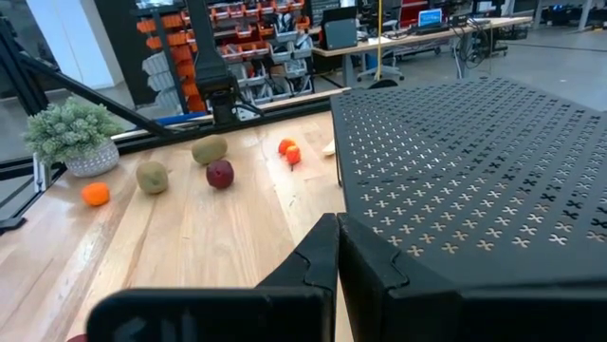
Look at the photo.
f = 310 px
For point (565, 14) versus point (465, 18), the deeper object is point (565, 14).
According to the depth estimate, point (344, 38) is 228 cm from the camera.
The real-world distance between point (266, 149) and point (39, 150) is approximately 41 cm.
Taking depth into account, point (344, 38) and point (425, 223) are 237 cm apart.
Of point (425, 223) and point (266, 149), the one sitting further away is point (266, 149).
